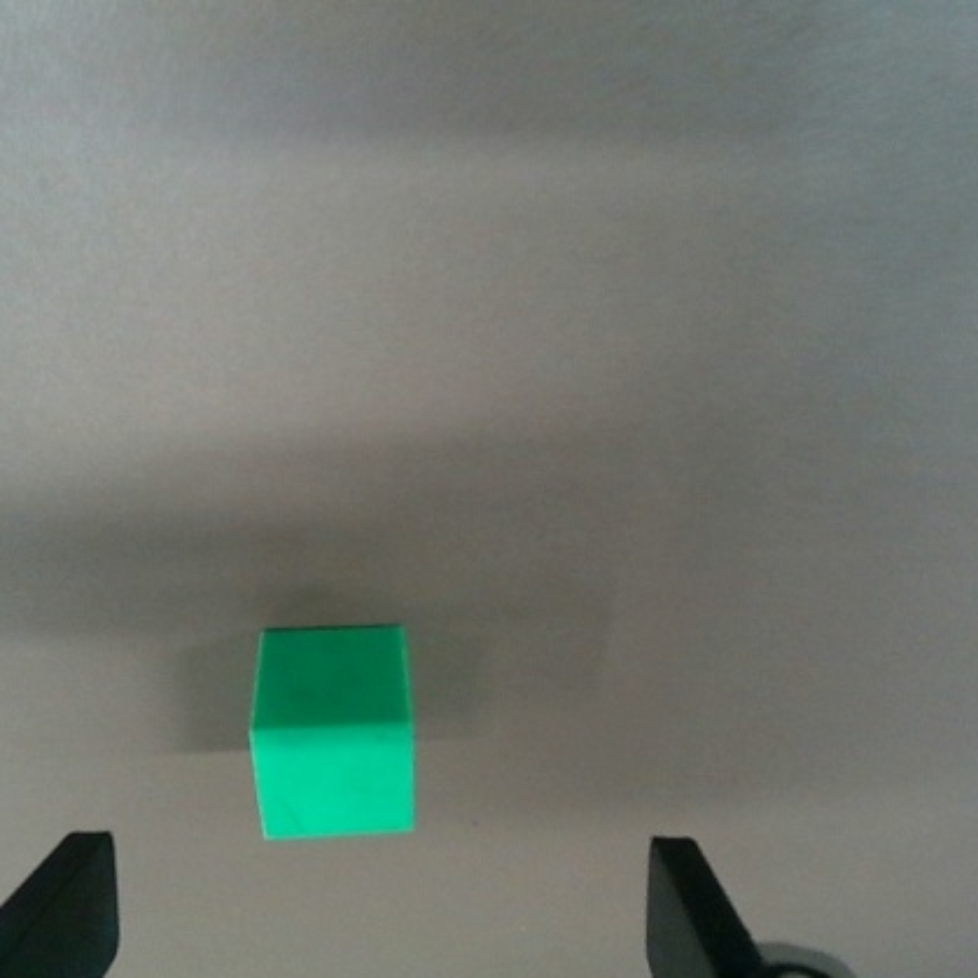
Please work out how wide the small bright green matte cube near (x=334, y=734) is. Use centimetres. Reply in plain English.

Around 3cm across.

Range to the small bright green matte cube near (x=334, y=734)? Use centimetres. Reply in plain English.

It's about 18cm away.

